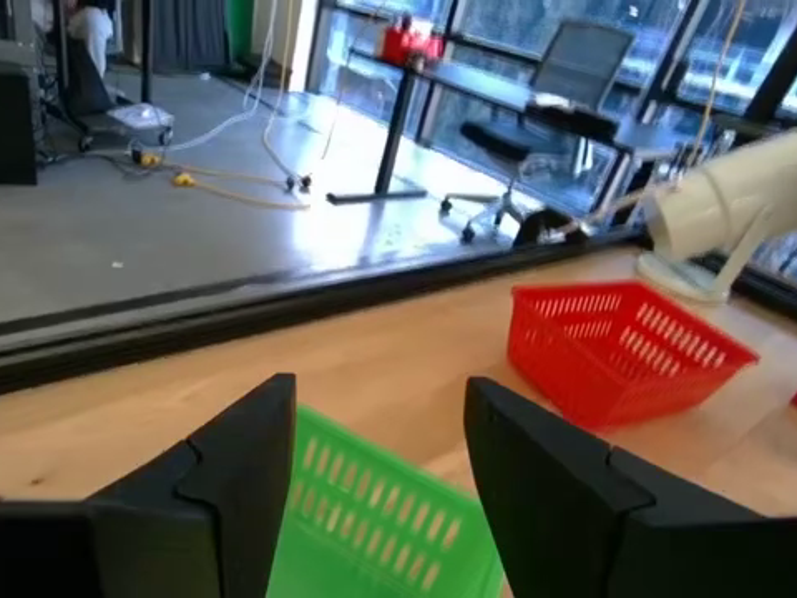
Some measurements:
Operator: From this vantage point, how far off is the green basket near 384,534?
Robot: about 24.1 cm
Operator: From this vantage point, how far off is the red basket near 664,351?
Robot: about 44.0 cm
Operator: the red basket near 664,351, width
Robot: about 17.0 cm
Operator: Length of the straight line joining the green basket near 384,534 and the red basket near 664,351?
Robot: about 32.8 cm
